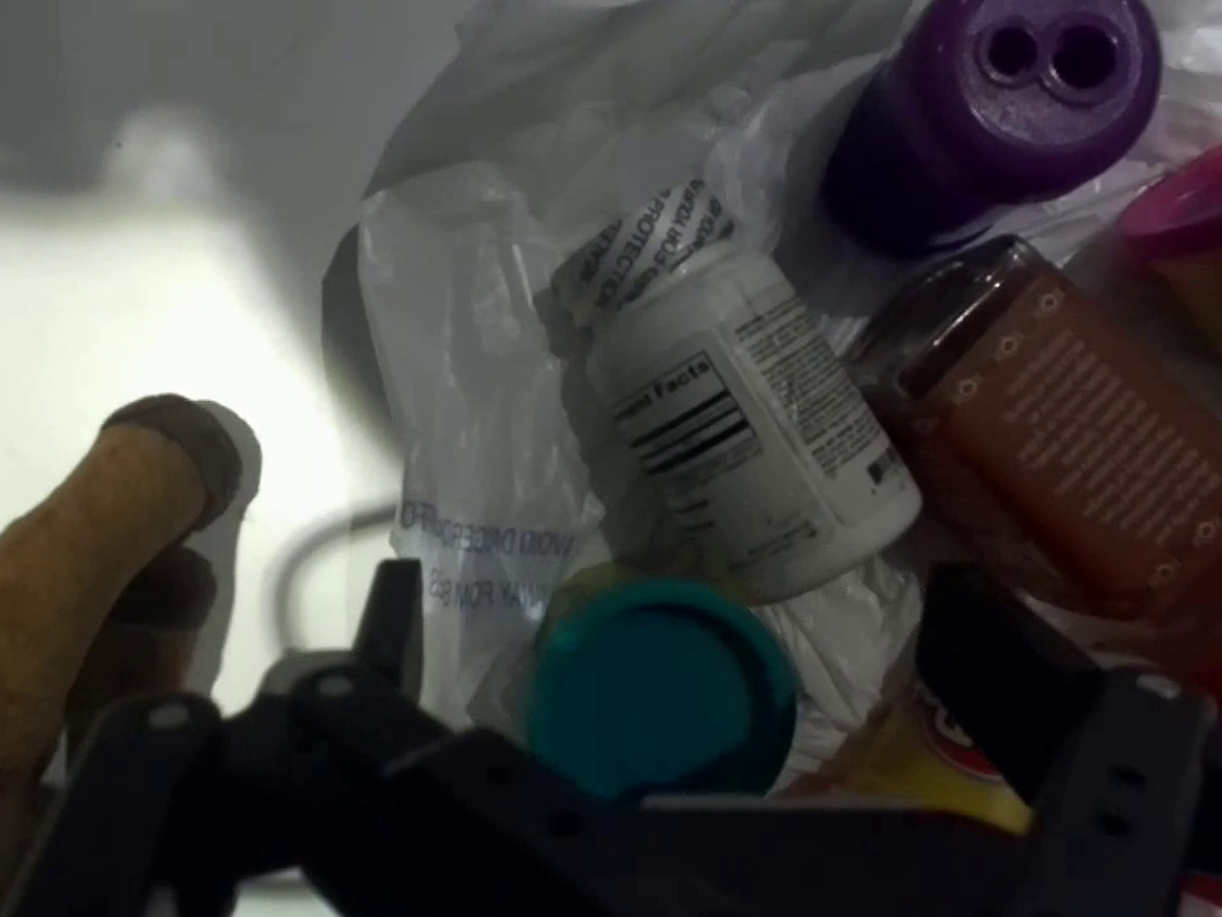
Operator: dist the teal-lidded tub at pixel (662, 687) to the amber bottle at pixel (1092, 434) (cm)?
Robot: around 10.1 centimetres
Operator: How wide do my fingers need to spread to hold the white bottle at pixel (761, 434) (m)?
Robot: around 0.045 metres
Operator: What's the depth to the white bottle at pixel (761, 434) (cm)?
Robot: around 18.1 centimetres
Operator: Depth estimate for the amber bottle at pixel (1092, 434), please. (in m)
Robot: around 0.187 metres
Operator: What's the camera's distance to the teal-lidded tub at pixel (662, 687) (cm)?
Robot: around 17.6 centimetres
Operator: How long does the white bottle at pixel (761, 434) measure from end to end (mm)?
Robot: around 82 millimetres
